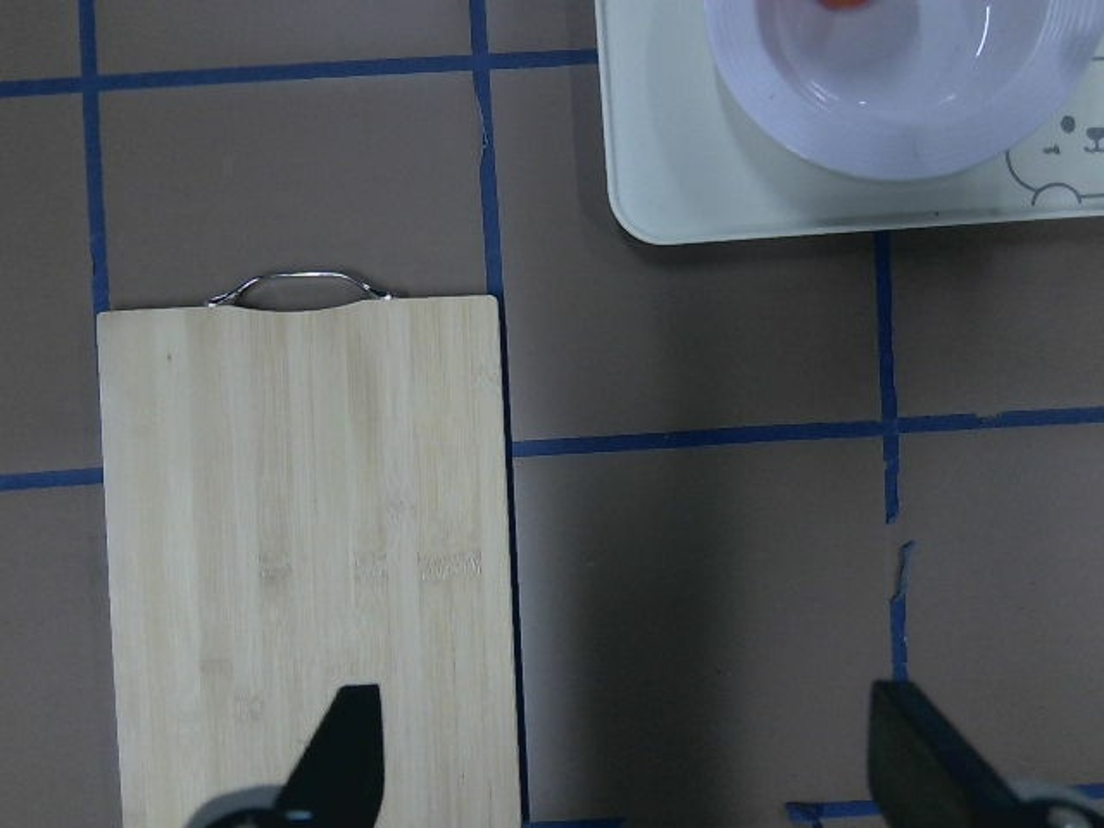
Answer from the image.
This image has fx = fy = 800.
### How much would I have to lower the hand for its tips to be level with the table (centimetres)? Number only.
33.2

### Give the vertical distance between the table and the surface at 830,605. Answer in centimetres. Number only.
0.0

